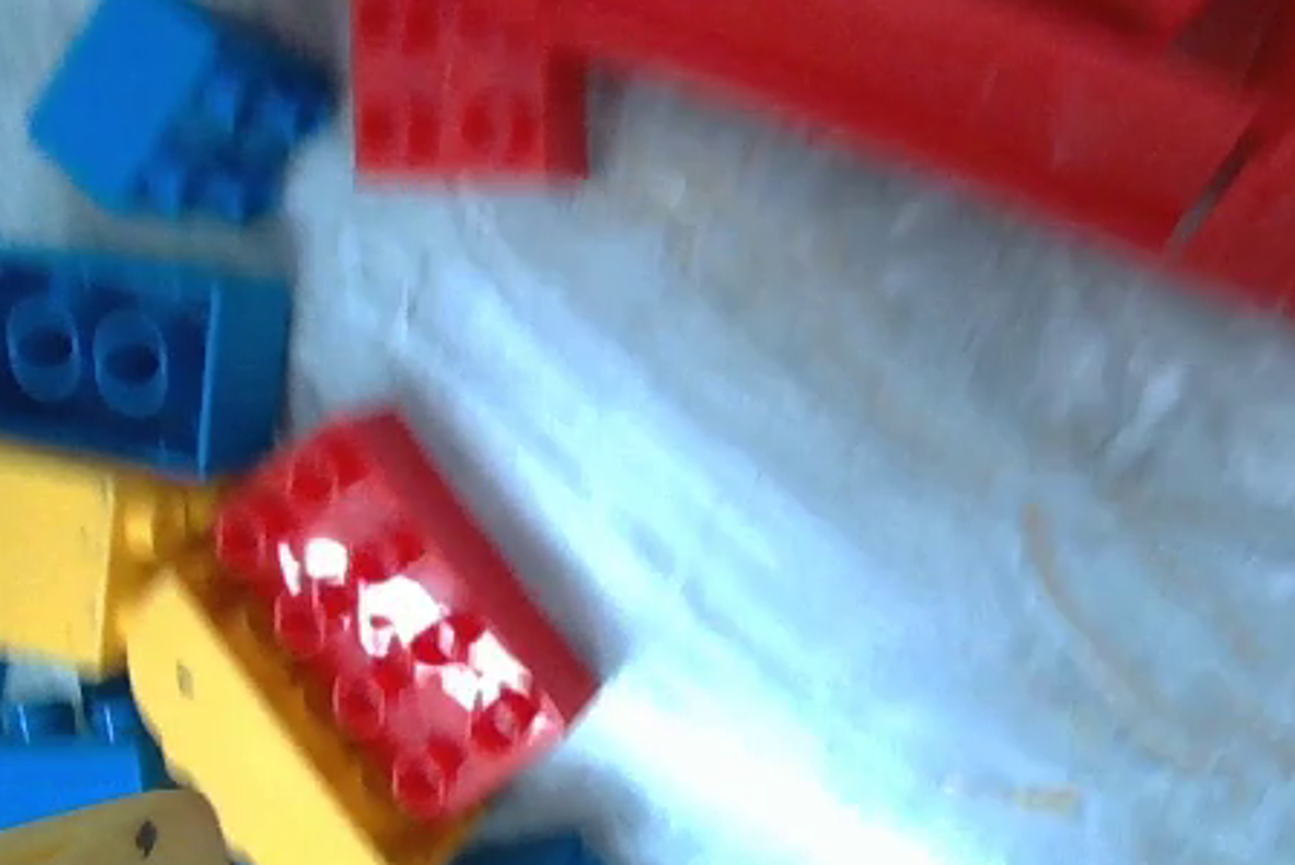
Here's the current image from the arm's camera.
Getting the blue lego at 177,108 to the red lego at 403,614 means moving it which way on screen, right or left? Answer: right
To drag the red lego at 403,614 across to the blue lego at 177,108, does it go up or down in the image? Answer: up
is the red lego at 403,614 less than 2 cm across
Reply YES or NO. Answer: NO
